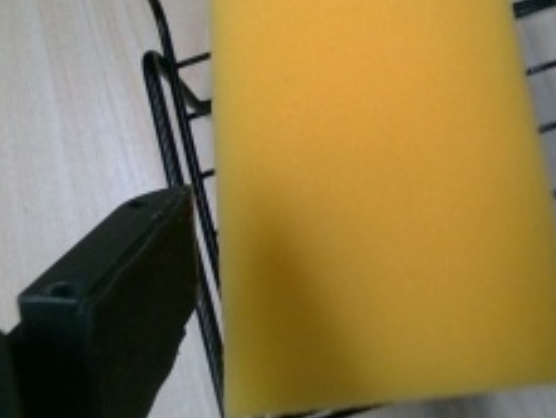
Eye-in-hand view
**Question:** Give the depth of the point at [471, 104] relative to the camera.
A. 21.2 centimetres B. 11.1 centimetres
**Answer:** B

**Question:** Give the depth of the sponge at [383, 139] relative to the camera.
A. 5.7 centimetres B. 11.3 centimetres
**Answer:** B

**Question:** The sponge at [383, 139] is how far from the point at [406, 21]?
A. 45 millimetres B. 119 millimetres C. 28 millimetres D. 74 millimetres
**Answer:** C

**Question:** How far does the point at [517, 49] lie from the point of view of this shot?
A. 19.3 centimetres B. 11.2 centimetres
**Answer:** B

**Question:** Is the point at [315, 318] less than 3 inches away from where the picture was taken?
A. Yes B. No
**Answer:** B

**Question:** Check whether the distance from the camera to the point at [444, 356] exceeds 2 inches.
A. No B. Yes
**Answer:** B

